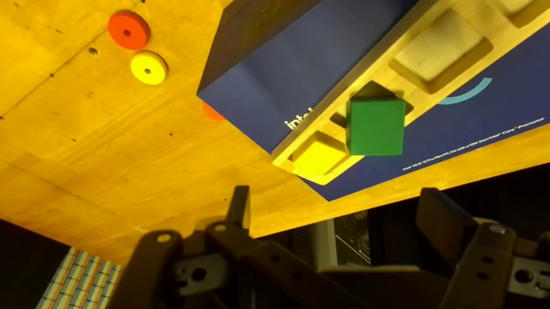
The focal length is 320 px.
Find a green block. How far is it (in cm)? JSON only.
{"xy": [375, 129], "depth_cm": 19.1}
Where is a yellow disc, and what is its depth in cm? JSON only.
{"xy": [148, 65], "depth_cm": 33.5}
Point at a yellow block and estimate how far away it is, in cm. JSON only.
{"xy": [319, 153], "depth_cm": 23.4}
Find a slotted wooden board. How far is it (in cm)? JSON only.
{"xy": [453, 35], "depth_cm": 16.6}
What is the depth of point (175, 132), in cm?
42.6
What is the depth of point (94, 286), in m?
1.006
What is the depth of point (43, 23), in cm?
31.2
